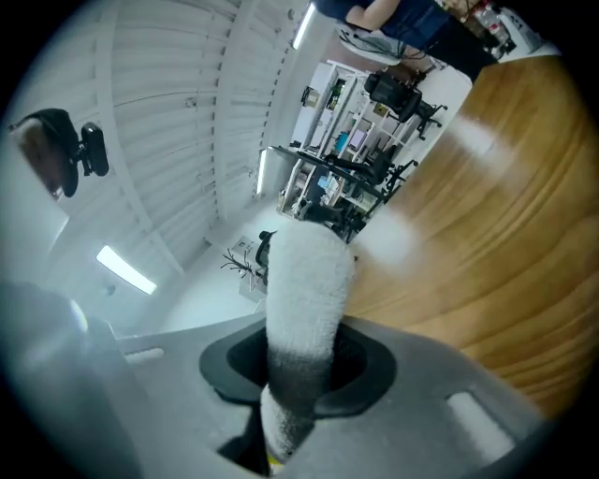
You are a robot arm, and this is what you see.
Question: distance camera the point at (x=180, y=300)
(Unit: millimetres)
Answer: 2109

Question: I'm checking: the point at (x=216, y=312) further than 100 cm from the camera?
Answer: Yes

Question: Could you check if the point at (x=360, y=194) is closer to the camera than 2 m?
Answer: No

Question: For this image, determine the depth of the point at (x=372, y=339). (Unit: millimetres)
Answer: 73

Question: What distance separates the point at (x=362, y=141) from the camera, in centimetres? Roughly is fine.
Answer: 215

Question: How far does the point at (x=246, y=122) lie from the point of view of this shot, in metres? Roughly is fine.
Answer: 2.21

